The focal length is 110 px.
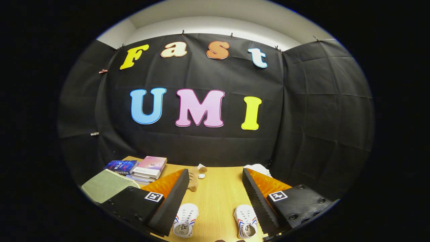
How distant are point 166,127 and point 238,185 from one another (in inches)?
26.59

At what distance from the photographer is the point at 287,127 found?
870mm

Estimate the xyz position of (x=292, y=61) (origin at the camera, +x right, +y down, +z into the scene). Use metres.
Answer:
(0.796, -0.787, 0.780)

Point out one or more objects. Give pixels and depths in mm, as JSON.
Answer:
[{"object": "small tan plush toy", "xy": [194, 180], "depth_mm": 505}, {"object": "pale wooden worktop", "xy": [218, 191], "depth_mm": 465}]

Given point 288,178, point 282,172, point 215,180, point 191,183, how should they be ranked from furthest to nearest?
point 282,172
point 288,178
point 215,180
point 191,183

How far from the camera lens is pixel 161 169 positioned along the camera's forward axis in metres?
0.528

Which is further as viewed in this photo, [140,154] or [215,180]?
[140,154]

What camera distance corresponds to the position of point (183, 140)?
808 millimetres

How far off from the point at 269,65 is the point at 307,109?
631 mm

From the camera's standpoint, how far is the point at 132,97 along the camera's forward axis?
698mm

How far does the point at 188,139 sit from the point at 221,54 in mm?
899

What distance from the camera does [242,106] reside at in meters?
0.862

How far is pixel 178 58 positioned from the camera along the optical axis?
733mm

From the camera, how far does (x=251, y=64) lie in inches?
33.47

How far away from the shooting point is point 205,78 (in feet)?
2.604

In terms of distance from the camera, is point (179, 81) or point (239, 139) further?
point (239, 139)

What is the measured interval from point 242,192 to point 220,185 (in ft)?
0.426

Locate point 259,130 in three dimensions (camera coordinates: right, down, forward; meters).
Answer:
(0.359, 0.052, 0.906)
